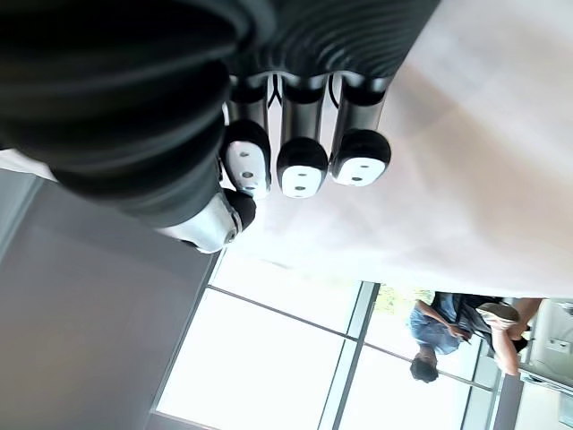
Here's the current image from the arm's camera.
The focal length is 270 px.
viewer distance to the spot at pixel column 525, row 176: 165 millimetres
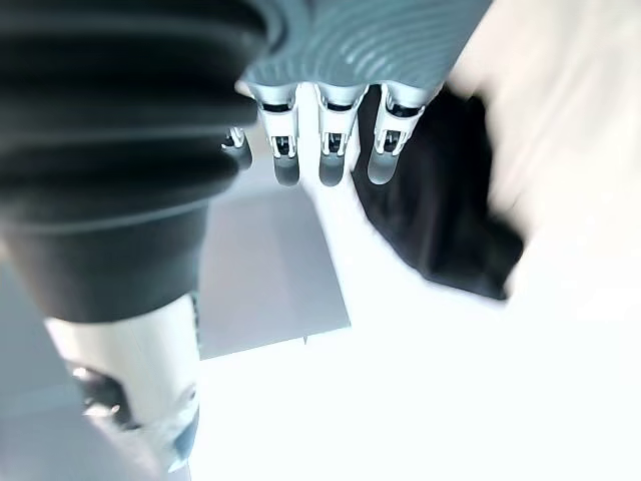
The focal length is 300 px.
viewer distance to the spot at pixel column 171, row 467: 124 millimetres
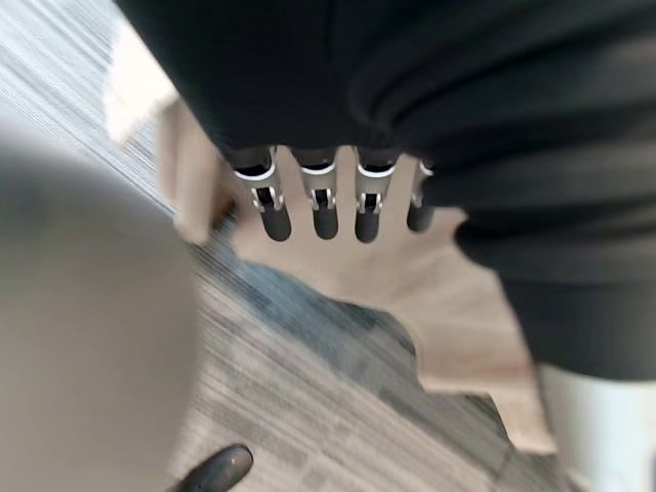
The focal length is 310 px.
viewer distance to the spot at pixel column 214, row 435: 583 millimetres
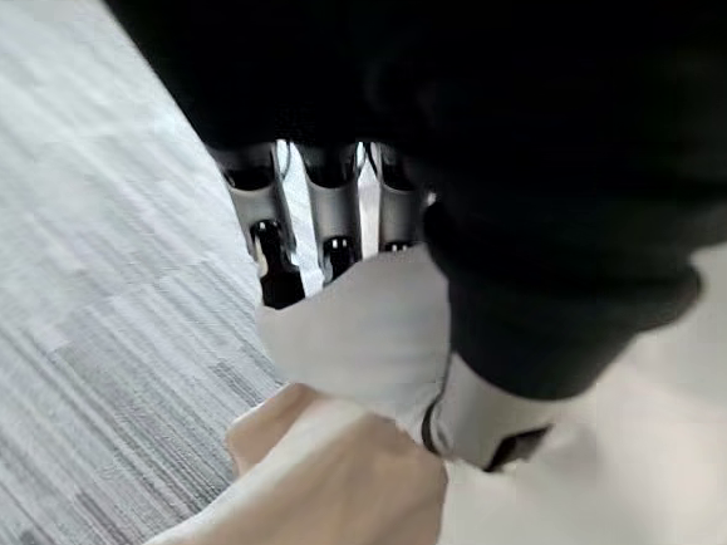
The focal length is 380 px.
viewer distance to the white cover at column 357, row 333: 122 millimetres
